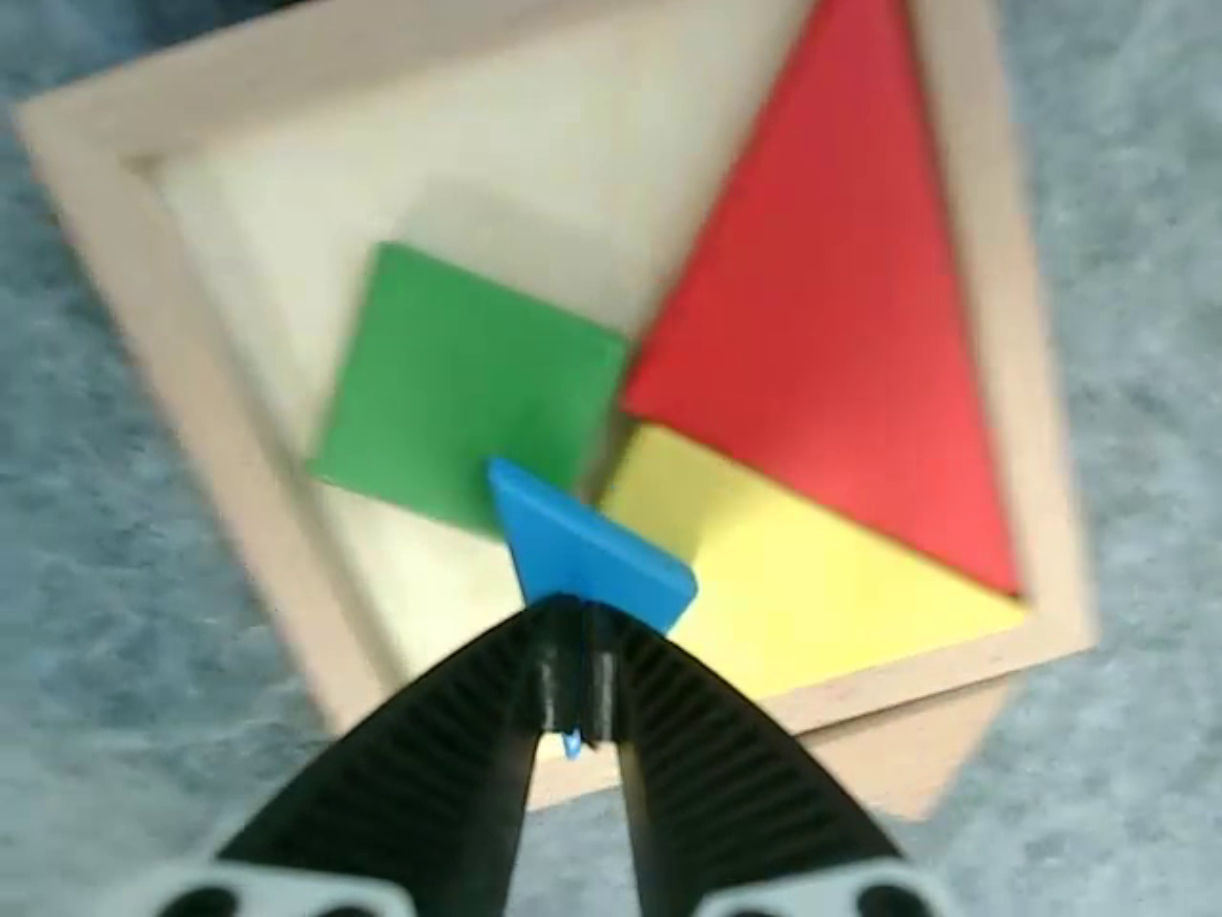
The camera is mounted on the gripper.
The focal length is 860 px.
Can you estimate how wide the green square located at (466, 392) actually is?
=> 3.6 cm
Please identify which of the tray located at (384, 69) and the yellow triangle located at (802, 591) is nearest the camera.
=> The tray
camera to the big red triangle located at (842, 325) distance pls
=> 12.0 cm
